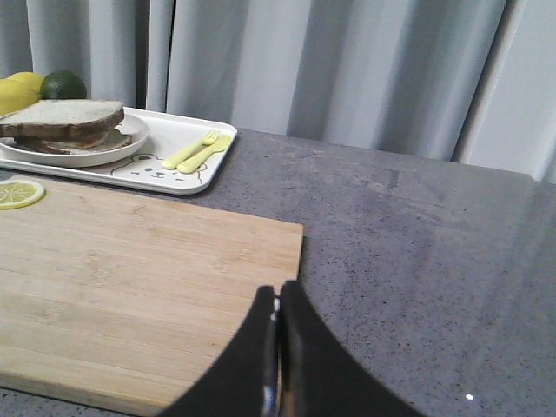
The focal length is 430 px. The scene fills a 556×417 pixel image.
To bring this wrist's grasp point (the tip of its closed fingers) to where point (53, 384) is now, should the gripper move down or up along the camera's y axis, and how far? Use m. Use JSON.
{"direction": "down", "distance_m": 0.081}

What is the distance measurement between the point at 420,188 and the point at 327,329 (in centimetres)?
59.2

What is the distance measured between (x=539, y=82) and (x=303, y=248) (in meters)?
0.507

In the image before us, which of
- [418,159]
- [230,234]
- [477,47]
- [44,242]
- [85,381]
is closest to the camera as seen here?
[85,381]

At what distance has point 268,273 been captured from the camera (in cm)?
38.1

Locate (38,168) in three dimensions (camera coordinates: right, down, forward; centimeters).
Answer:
(-28.3, -3.6, 51.5)

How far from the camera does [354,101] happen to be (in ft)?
2.504

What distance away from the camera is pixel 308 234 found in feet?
1.584

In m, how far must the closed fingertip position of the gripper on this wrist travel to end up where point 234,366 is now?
0.043

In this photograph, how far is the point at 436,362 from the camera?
1.100 feet

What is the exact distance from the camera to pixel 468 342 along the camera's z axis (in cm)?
36.0

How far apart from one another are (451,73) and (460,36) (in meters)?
0.057

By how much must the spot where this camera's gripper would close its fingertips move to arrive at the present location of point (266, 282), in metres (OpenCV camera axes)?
(-0.011, 0.041, 0.253)

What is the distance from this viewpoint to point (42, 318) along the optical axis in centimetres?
30.5

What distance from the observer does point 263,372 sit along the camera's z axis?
0.072 meters

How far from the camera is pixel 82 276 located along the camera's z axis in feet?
1.140

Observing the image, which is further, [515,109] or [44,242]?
[515,109]

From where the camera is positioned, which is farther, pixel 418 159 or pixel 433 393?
pixel 418 159

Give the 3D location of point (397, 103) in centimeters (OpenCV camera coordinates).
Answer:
(21.5, -16.6, 75.4)

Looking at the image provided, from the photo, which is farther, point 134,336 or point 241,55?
point 241,55

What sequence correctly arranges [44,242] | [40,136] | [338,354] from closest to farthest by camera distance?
[338,354]
[44,242]
[40,136]

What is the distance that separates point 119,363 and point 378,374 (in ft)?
0.599

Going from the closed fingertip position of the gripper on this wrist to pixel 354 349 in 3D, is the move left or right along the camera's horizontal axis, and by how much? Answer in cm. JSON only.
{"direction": "right", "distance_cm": 5.9}

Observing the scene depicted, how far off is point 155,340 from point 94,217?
17.7cm

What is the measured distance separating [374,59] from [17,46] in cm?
65.1

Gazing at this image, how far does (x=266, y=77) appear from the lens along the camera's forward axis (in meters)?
0.766

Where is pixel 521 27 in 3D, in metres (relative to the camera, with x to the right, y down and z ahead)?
(0.371, -0.257, 0.648)
